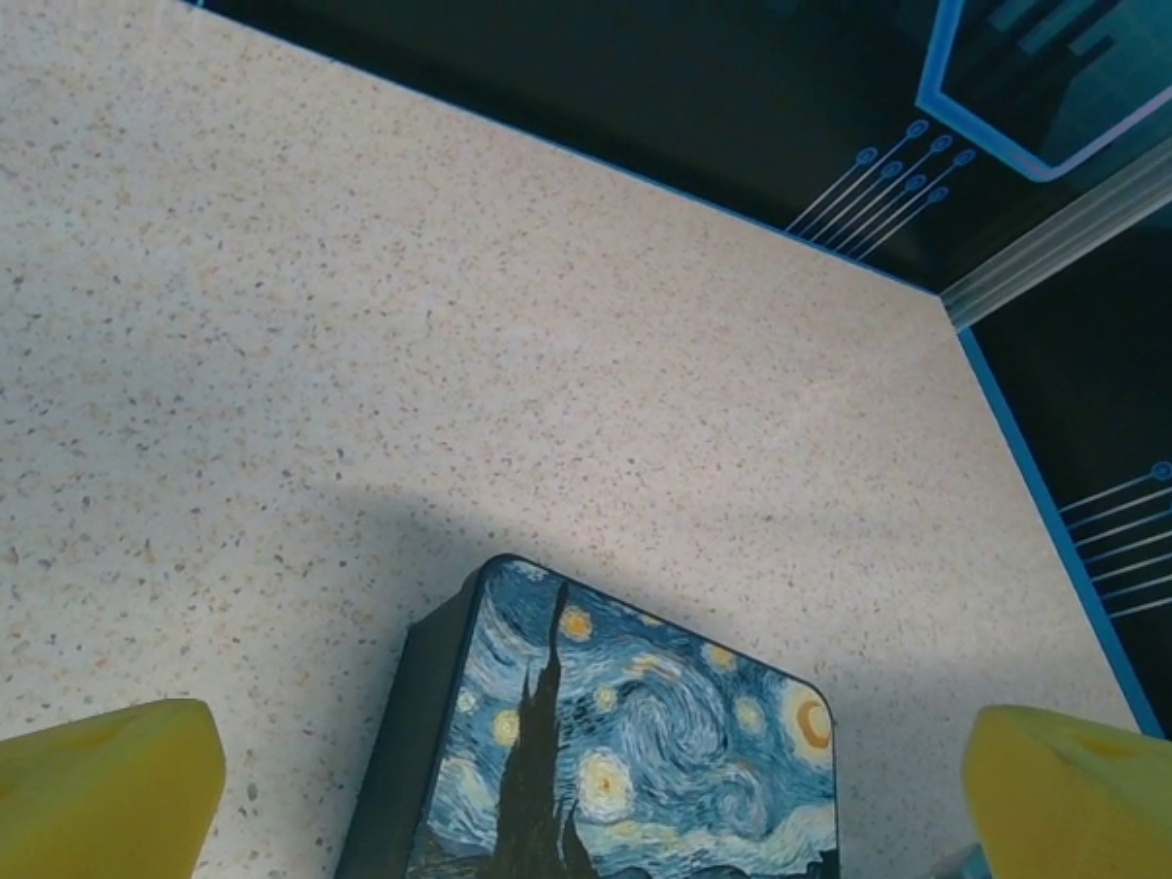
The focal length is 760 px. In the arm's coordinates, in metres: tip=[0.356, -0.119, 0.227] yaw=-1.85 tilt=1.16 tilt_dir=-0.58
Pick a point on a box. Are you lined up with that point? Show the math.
Box: pixel (637, 777)
Where the gripper would land if lowered straight down: (219, 876)
Offset right in the image ≈ 0.114 m
Offset up in the image ≈ 0.032 m
Image right, in the arm's axes = (cos(yaw), sin(yaw)) = (cos(-1.85), sin(-1.85)) = (-0.276, -0.961)
Image up, in the arm's axes = (-sin(yaw), cos(yaw)) = (0.961, -0.276)
Move = offset right * image right + offset up * image up = 0.114 * (-0.276, -0.961) + 0.032 * (0.961, -0.276) = (-0.001, -0.118) m
Goal = tip + move = (0.356, -0.119) + (-0.001, -0.118) = (0.355, -0.237) m
Length of the move = sqrt((-0.001)^2 + (-0.118)^2) = 0.118 m
Lined up (within 0.02 m)? 0.118 >= 0.02, so no
